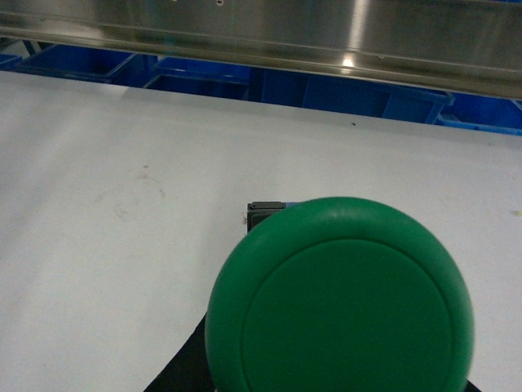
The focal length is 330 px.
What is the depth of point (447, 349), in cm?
6.8
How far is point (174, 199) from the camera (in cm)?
38.8
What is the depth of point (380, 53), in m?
0.41
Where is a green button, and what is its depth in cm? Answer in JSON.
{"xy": [338, 298], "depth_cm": 6.9}
